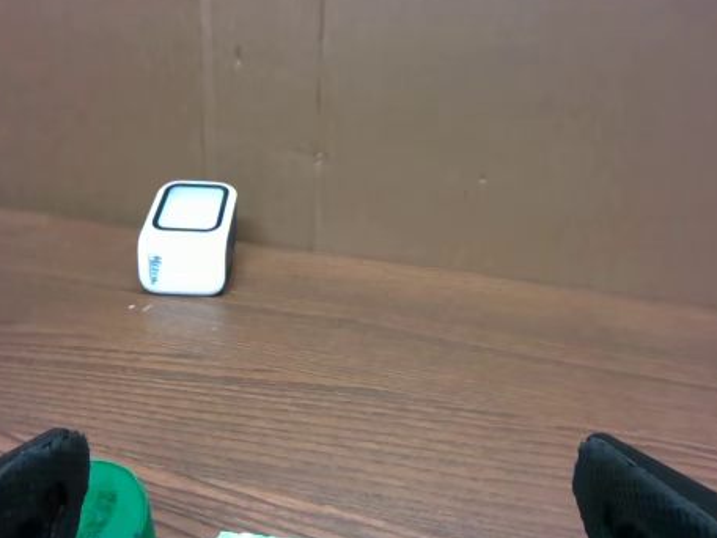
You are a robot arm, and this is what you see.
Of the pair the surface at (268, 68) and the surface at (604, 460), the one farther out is the surface at (268, 68).
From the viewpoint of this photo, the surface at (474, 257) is 62.0 cm away.
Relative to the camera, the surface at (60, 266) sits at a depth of 56.1 cm.
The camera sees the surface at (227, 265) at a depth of 52.4 cm.
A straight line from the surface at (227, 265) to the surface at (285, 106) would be 20.4 cm long.
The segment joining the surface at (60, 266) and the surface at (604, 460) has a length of 60.8 cm.
